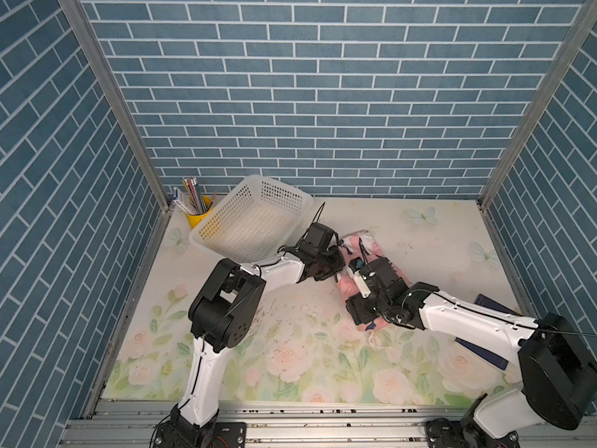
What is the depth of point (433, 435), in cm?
75.4
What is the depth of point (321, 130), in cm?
104.3
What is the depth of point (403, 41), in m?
0.843
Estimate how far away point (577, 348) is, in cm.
46.0
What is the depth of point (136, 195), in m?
1.081
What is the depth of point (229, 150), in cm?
109.2
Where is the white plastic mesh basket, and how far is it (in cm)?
(260, 221), 116.8 cm
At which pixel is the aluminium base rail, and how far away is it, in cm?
(381, 436), 76.6 cm
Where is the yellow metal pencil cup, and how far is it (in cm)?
(193, 221), 105.9 cm
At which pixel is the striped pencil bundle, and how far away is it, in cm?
(200, 205), 107.0 cm
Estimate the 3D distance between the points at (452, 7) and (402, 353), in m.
0.854
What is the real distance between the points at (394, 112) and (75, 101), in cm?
83.1
